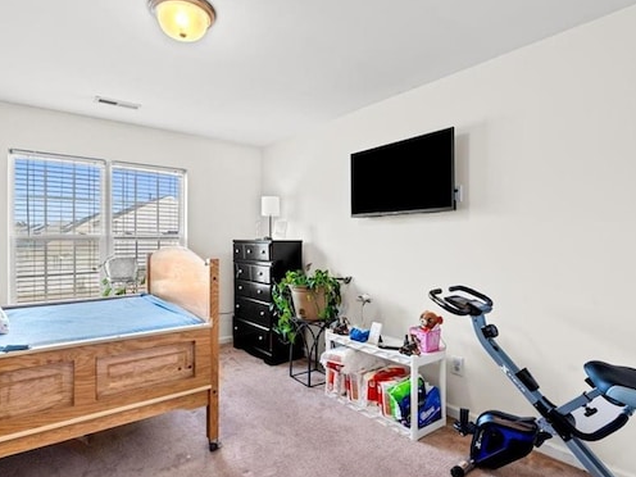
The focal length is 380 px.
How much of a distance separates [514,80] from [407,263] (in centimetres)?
139

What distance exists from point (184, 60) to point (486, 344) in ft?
8.10

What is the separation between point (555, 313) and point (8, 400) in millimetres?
2819

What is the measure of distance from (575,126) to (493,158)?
1.47 feet

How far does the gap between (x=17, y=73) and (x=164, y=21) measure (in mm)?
1528

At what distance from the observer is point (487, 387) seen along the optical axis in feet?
8.23

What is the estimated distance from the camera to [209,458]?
207cm

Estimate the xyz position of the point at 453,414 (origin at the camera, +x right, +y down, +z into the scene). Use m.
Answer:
(0.93, 1.23, 2.66)

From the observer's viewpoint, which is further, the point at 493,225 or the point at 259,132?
the point at 259,132

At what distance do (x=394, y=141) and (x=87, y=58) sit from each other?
2.24m

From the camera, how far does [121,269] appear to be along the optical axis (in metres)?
3.60

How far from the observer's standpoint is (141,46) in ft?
7.38

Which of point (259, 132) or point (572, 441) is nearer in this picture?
point (572, 441)

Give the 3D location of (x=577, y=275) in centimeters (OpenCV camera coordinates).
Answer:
(141, 20, 215)

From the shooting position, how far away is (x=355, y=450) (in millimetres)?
2219

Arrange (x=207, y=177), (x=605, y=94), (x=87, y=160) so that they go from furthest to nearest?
(x=207, y=177), (x=87, y=160), (x=605, y=94)

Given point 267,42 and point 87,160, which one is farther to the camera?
point 87,160

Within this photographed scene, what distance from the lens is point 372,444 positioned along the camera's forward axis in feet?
7.53

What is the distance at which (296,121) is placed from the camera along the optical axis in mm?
3722

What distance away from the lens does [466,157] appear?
2645mm

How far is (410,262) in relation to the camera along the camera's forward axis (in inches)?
117

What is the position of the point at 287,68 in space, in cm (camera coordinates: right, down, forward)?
(-21, -114, 258)

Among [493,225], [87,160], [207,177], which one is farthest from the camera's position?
[207,177]
